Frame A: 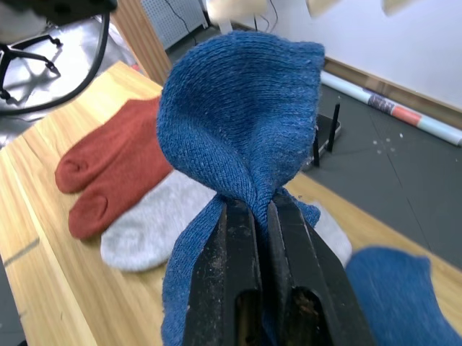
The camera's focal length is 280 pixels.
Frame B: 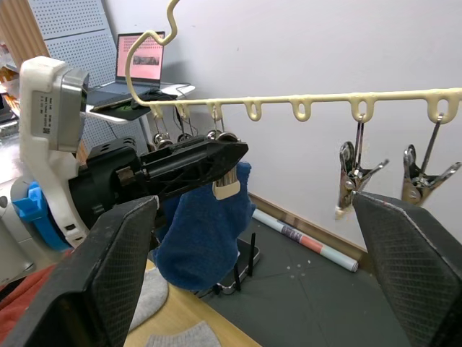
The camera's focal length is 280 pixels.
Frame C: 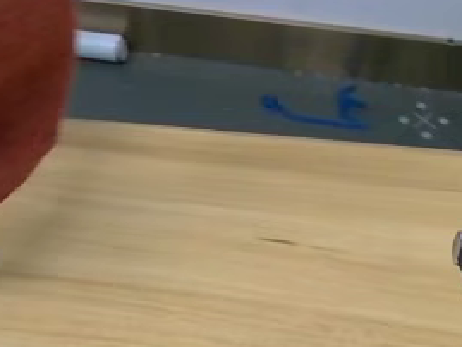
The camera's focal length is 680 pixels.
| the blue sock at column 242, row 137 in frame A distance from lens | 10.6 cm |
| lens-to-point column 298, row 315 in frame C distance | 22.4 cm |
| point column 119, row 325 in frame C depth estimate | 22.2 cm |
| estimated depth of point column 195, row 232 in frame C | 24.7 cm |
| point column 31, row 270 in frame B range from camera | 17.2 cm |
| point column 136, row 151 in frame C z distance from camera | 27.1 cm |
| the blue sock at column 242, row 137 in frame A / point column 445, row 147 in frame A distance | 117.6 cm |
